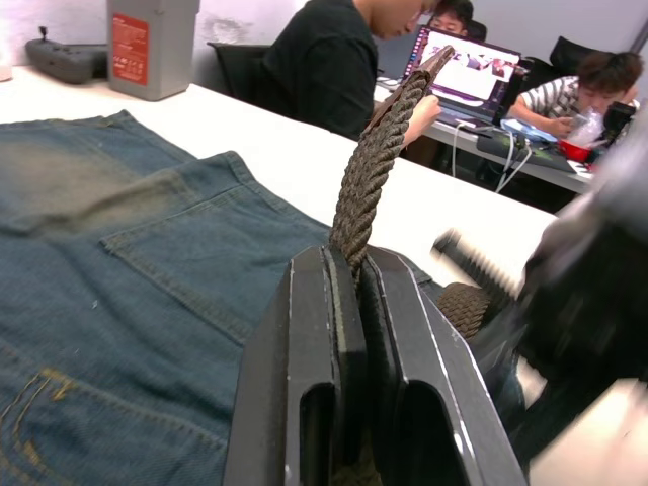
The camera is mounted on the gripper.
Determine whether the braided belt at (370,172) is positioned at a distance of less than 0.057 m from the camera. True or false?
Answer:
false
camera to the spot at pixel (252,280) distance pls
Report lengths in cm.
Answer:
29.1 cm
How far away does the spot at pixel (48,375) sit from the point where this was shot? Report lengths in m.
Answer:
0.187 m
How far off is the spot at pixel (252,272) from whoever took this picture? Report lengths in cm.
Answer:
29.9 cm
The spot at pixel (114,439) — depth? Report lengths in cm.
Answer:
17.1 cm
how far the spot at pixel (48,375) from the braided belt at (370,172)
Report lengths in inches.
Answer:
7.3 in
